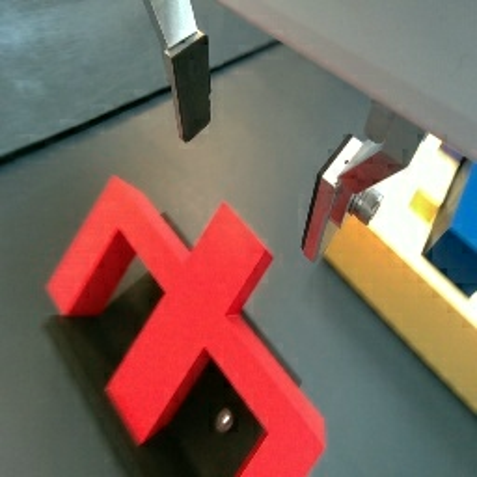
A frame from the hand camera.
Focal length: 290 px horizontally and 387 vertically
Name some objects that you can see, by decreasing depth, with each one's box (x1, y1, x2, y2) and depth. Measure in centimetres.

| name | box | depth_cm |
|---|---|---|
| yellow wooden box | [326, 136, 477, 412] | 23.2 |
| blue block | [427, 164, 477, 294] | 20.8 |
| black base plate | [47, 274, 263, 477] | 17.1 |
| red plastic part | [47, 177, 324, 477] | 14.7 |

